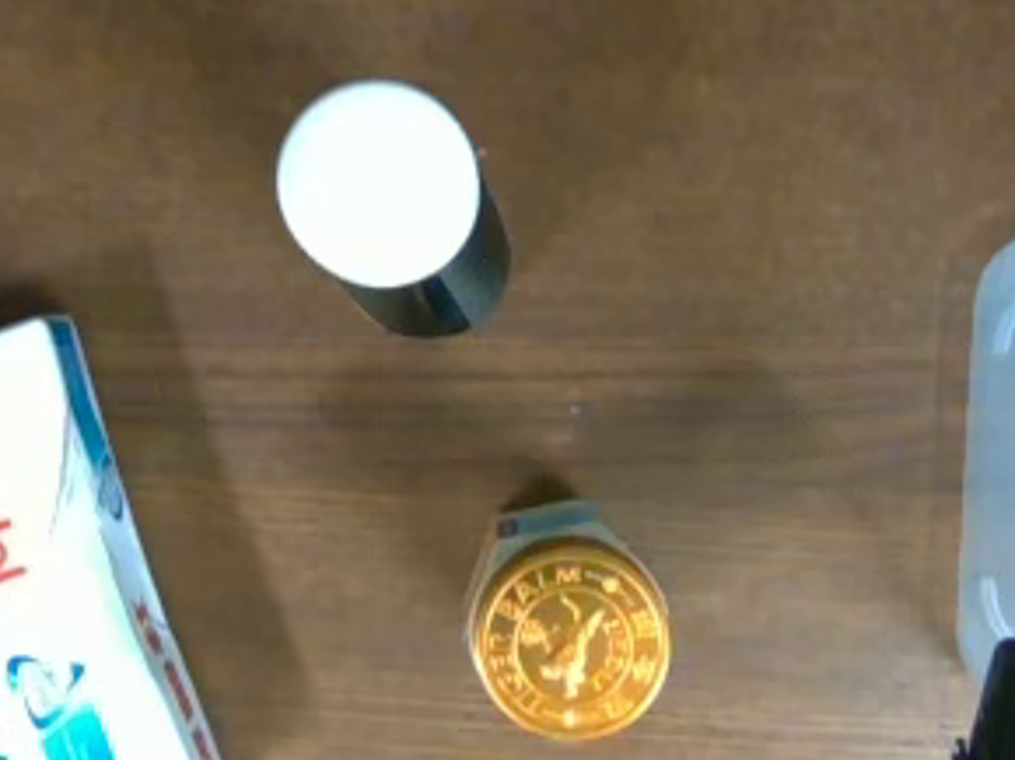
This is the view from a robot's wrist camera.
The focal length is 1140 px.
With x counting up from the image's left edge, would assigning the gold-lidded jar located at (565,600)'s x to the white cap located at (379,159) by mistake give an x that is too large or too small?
Too large
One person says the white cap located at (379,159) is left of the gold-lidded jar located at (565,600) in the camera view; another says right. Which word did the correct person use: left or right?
Left
